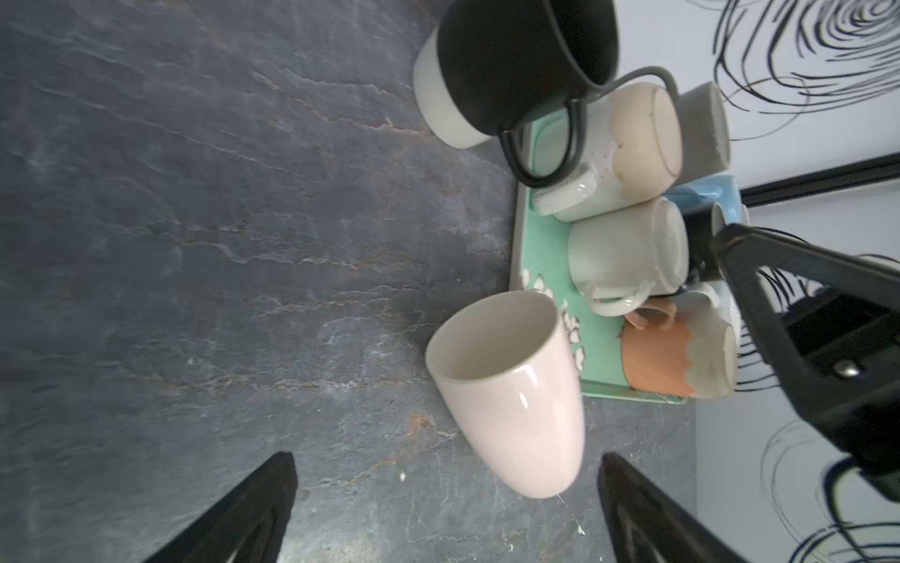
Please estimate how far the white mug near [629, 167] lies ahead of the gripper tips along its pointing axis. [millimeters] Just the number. 187
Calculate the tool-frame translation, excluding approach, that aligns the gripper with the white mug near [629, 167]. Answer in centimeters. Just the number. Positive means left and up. -14.2, 5.6
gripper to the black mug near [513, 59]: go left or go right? right
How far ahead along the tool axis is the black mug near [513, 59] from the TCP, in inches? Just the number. 4.6
